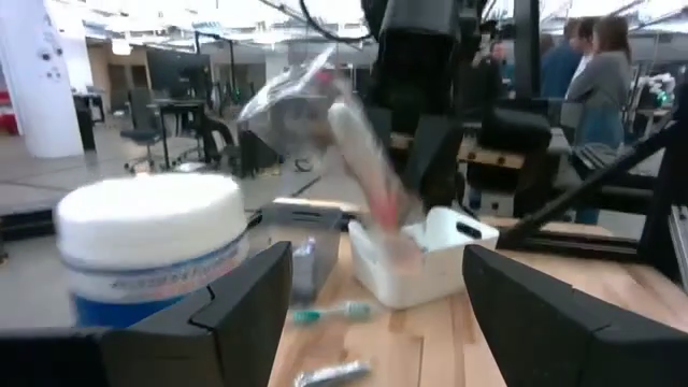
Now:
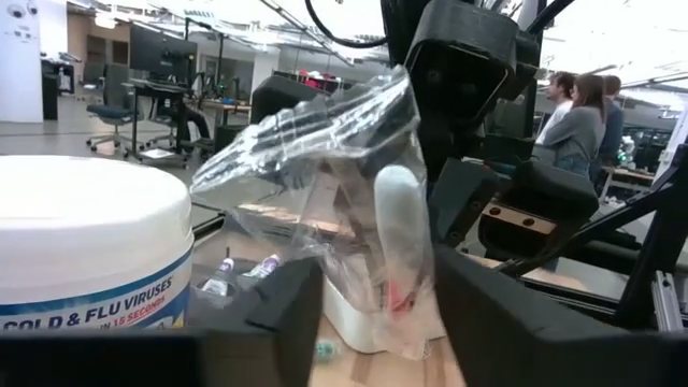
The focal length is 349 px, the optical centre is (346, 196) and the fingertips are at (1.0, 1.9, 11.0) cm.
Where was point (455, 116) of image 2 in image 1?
[423, 83]
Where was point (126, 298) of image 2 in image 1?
[202, 264]
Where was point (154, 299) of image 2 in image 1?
[228, 263]
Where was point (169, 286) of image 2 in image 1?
[235, 255]
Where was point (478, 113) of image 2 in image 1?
[444, 77]
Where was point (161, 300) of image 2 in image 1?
[229, 265]
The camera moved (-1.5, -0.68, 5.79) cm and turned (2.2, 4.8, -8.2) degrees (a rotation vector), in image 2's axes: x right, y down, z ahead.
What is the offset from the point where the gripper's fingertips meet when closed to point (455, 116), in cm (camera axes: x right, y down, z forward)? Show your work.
Same point in image 1: (423, 83)
Lens distortion: small
Corrected for the turn = (423, 83) rotated by (-2.2, -4.8, 8.2) degrees = (406, 109)
Disparity in x = 406 - 455 = -49 px
Pixels from centre = 406 - 346 = 60 px
Depth = (focal length * move right - pixels from centre * move ahead) / disparity = (349 * (-1.5) - 60 * 5.79) / (-49) = (-523.5 - 347.4) / (-49) = -870.9 / (-49) = 17.8 cm
Right of the camera = (x - centre x) * depth / focal length = (455 - 346) * 17.8 / 349 = 5.6 cm
Down from the camera = (y - centre y) * depth / focal length = (116 - 196) * 17.8 / 349 = -4.1 cm
Offset = (right, down, depth) - fingertips = (5.6, -4.1, 17.8) - (1.0, 1.9, 11.0) = (4.6, -6.0, 6.8) cm
Would closing now pinch that exact spot? no
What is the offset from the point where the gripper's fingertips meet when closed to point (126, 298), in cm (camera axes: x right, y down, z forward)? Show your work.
Same point in image 1: (202, 264)
Lens distortion: small
Corrected for the turn = (202, 264) rotated by (-2.2, -4.8, 8.2) degrees = (156, 257)
Disparity in y = 257 - 298 = -41 px
Pixels from centre = 257 - 196 = 61 px
Depth = (focal length * move down - pixels from centre * move ahead) / disparity = (349 * (-0.68) - 61 * 5.79) / (-41) = (-237.32 - 353.19) / (-41) = -590.51 / (-41) = 14.4 cm
Right of the camera = (x - centre x) * depth / focal length = (126 - 346) * 14.4 / 349 = -9.1 cm
Down from the camera = (y - centre y) * depth / focal length = (298 - 196) * 14.4 / 349 = 4.2 cm
Offset = (right, down, depth) - fingertips = (-9.1, 4.2, 14.4) - (1.0, 1.9, 11.0) = (-10.1, 2.3, 3.4) cm
Would closing now pinch that exact spot? no
